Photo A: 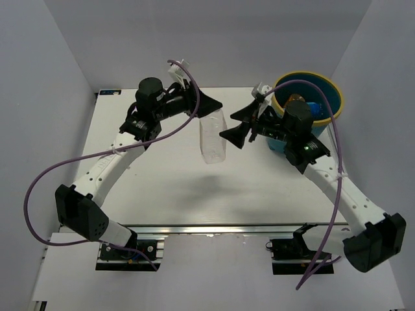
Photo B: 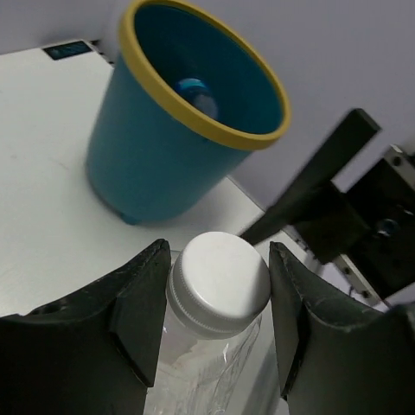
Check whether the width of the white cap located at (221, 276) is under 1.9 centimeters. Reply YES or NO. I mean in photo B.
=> NO
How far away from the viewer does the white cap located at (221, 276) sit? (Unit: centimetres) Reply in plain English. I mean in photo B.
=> About 13.4 centimeters.
